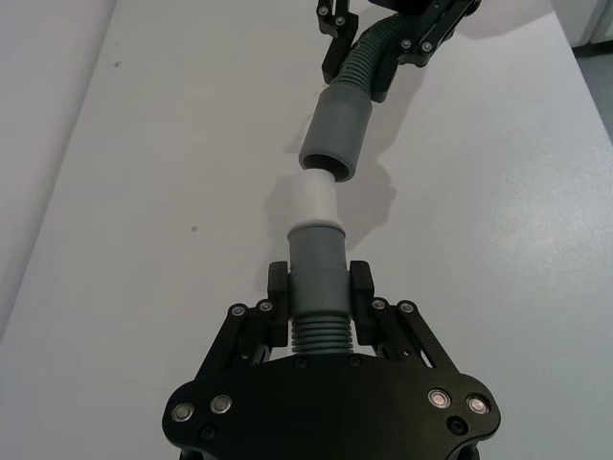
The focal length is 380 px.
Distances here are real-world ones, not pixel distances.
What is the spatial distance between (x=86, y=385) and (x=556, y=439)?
27.6cm

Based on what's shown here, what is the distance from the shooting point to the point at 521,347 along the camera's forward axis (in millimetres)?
219

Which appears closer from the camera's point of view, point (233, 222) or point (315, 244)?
point (315, 244)

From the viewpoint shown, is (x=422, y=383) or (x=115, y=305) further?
(x=115, y=305)

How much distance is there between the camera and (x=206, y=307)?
252 mm

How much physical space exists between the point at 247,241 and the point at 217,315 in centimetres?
5.6

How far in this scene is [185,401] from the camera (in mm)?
98

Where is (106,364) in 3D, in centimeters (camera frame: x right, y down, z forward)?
(-13.0, 8.7, 24.5)

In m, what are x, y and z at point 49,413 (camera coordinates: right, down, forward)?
(-0.160, 0.113, 0.232)

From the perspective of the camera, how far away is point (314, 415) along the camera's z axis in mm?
93

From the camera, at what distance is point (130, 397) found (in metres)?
0.232

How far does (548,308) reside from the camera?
0.743 feet

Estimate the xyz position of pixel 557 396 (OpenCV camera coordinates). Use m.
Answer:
(0.139, 0.091, 0.206)

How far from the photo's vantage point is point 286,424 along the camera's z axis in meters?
0.091

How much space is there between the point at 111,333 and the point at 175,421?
0.191 meters

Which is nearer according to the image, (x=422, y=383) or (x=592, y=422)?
(x=422, y=383)

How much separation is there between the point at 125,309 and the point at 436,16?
259 millimetres

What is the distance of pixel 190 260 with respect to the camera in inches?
10.70

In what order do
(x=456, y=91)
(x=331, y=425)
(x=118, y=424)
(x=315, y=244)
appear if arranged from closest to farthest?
(x=331, y=425), (x=315, y=244), (x=118, y=424), (x=456, y=91)

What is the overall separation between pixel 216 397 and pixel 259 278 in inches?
6.16

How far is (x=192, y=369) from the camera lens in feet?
0.765

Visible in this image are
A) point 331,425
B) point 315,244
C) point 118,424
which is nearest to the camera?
point 331,425
